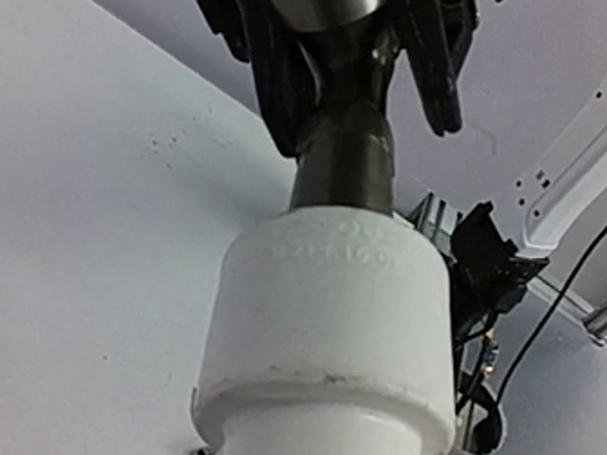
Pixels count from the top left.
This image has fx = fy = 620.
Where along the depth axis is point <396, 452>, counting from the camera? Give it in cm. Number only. 7.7
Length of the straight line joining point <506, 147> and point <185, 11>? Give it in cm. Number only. 43.7
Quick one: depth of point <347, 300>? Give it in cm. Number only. 8.4
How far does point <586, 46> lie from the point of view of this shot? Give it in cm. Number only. 61.1
